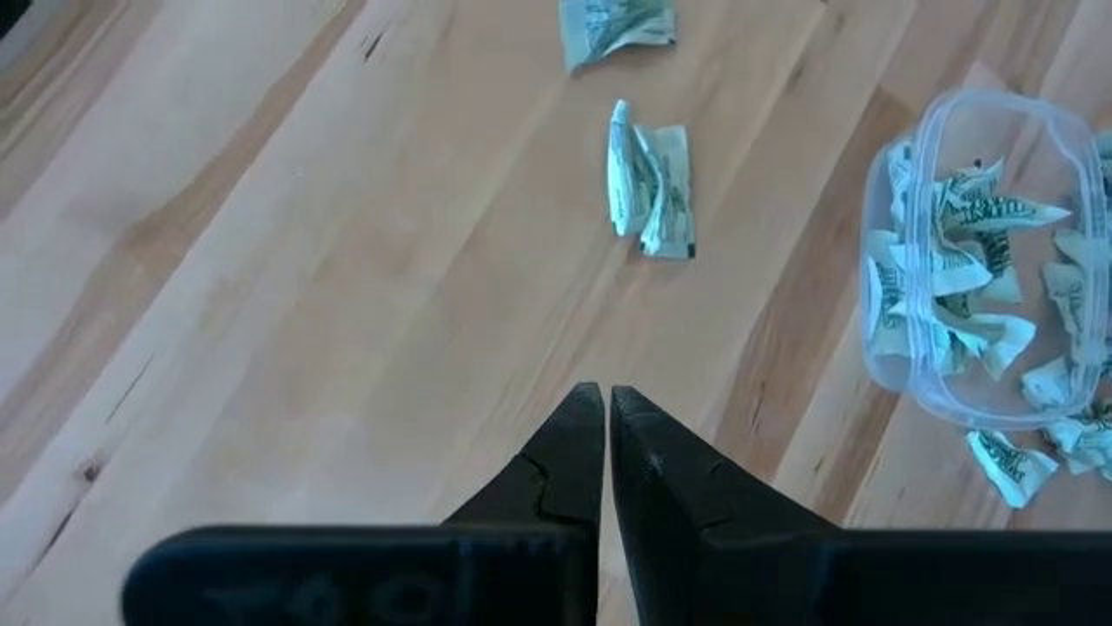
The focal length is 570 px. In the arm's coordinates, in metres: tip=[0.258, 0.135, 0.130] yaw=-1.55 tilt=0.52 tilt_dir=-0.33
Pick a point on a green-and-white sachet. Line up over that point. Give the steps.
Green-and-white sachet: at (603, 25)
Spot straight below the gripper: (525, 405)
Error right in the picture ≈ 0.035 m
Error up in the picture ≈ 0.172 m
Picture right, in the arm's axes = (cos(yaw), sin(yaw)) = (cos(-1.55), sin(-1.55)) = (0.021, -1.000)
Picture up, in the arm's axes = (-sin(yaw), cos(yaw)) = (1.000, 0.021)
Move = error right × picture right + error up × picture up = 0.035 × (0.021, -1.000) + 0.172 × (1.000, 0.021) = (0.173, -0.031) m
New position = tip + move = (0.258, 0.135) + (0.173, -0.031) = (0.431, 0.104) m
Length of the move = √(0.173² + (-0.031)²) = 0.176 m
Lined up before the move (within 0.02 m)? 0.176 ≥ 0.02, so no
